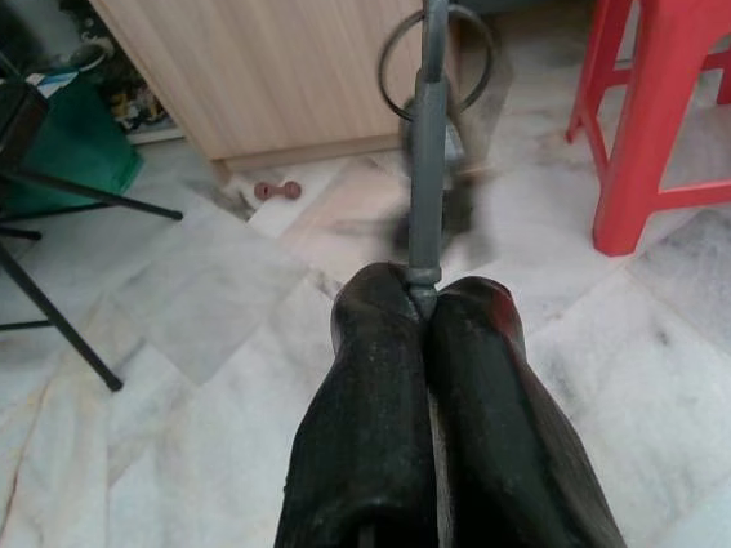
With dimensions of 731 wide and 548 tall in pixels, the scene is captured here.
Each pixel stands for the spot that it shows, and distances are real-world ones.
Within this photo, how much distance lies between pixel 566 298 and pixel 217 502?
659mm

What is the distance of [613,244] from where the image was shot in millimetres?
878

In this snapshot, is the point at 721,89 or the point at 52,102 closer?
the point at 721,89

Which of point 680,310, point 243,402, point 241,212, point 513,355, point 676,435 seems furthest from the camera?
point 241,212

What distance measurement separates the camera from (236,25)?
0.931 m

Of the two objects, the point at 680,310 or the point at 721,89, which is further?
the point at 721,89

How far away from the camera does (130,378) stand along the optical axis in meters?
1.023

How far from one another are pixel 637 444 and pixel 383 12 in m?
0.782

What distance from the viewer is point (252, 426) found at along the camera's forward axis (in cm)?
89.4

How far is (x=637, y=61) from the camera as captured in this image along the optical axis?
662 millimetres

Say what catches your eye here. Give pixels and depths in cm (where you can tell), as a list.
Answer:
- thin grey metal rod [428, 125]: 9.2 cm
- ring [490, 57]

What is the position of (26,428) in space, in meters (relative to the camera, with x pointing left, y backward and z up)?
(0.656, -1.025, -0.299)

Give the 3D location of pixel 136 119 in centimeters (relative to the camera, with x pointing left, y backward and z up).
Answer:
(63.2, -145.8, 42.7)

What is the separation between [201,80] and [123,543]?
839 millimetres

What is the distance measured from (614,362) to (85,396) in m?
0.962

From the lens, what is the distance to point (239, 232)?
3.842 ft

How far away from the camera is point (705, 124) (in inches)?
39.09

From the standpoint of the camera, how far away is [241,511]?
2.681 feet
